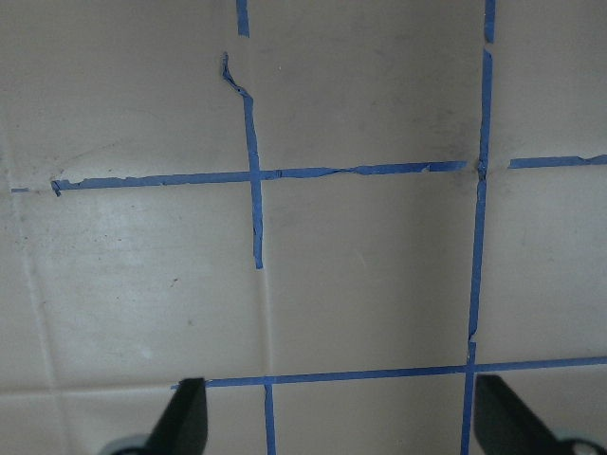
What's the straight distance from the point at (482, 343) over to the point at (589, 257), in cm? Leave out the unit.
15.3
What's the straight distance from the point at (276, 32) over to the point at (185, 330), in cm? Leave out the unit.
33.0
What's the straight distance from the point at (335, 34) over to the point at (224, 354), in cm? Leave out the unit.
36.3
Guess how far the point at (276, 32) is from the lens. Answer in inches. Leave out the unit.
16.6
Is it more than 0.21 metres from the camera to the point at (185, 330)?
yes
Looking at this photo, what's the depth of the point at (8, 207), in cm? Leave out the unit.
45.3
